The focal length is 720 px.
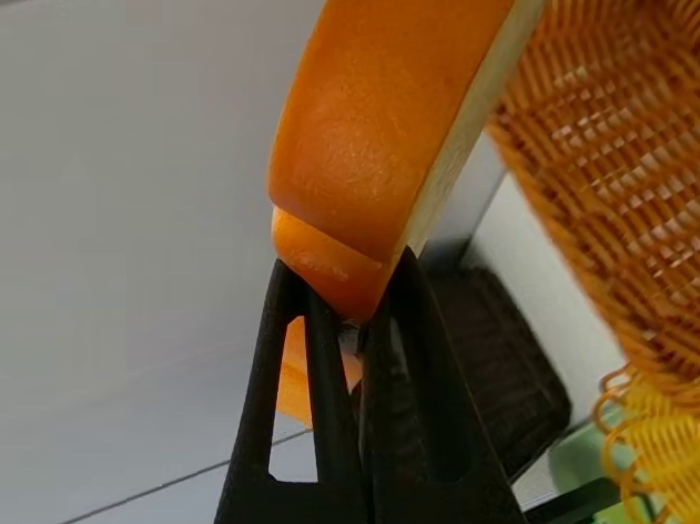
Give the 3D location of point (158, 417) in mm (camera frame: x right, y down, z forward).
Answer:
(-179, 144, 649)

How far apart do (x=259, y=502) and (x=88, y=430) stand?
0.580 metres

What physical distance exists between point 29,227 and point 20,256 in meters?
0.025

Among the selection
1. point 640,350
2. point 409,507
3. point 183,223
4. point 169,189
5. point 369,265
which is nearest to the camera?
point 409,507

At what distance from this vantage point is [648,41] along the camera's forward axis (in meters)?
0.312

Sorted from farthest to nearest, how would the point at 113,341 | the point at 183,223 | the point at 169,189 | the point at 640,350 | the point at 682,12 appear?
the point at 113,341, the point at 183,223, the point at 169,189, the point at 682,12, the point at 640,350

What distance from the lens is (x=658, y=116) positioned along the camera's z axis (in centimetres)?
30.4

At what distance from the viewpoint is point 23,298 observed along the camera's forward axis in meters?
0.385

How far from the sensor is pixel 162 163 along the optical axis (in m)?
0.335

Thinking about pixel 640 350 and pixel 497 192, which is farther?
pixel 497 192

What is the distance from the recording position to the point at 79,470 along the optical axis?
0.696 meters

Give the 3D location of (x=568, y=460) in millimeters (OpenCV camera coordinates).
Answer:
(156, 145, 536)

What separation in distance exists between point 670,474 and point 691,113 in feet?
0.597

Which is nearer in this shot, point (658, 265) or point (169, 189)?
point (658, 265)

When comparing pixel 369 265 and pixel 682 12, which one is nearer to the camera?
pixel 369 265

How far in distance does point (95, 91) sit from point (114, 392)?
0.333 m

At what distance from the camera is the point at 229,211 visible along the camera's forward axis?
0.397 metres

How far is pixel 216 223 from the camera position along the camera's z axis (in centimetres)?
40.3

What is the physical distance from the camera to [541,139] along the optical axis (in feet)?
1.008

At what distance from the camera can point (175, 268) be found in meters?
0.425

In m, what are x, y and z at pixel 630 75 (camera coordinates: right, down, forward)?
(0.113, -0.076, 0.310)

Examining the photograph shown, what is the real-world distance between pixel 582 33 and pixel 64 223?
0.822 feet

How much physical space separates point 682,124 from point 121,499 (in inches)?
31.22
